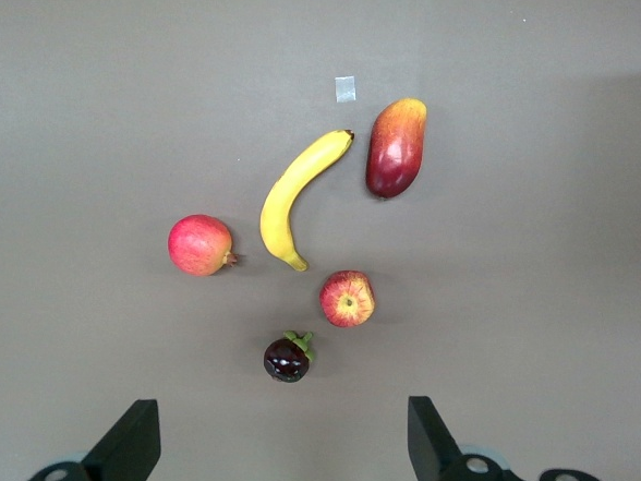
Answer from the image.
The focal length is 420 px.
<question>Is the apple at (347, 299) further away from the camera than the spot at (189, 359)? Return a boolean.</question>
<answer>False</answer>
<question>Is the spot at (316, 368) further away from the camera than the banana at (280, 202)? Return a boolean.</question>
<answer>True</answer>
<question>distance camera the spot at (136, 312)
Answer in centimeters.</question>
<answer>59 centimeters.</answer>
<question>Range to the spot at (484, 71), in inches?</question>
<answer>21 inches.</answer>
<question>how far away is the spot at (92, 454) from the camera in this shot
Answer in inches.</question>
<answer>4 inches.</answer>
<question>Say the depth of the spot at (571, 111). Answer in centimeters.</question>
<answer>53 centimeters.</answer>
